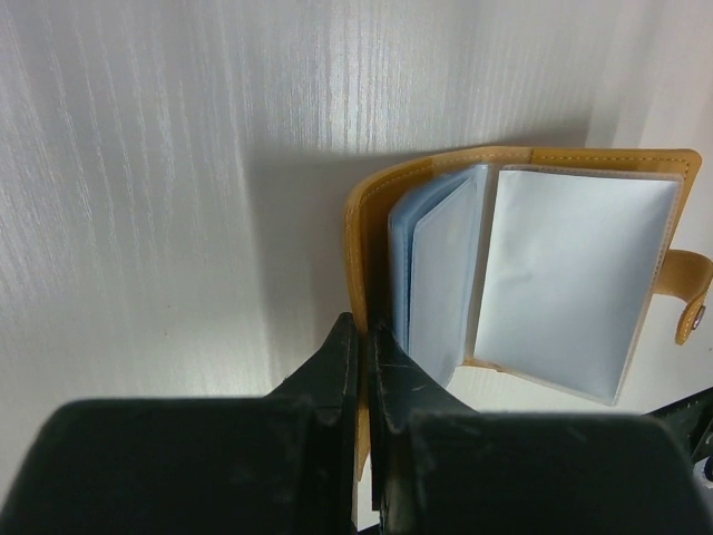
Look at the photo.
(1) Measure the straight-line distance from pixel 329,48 to pixel 62,132. Give it in millimetres. A rough figure will do.
Solution: About 73mm.
(2) I'm trying to tell which is farther from the camera, pixel 160,184 or pixel 145,359.
Solution: Pixel 145,359.
(3) So is pixel 606,354 further from the camera than 400mm, would you say?
Solution: Nope.
(4) Let me know the depth of pixel 57,440. Give it in millimetres. A rough figure will do.
Solution: About 32mm.
(5) Is pixel 62,132 less than 200mm from the camera?
Solution: Yep.
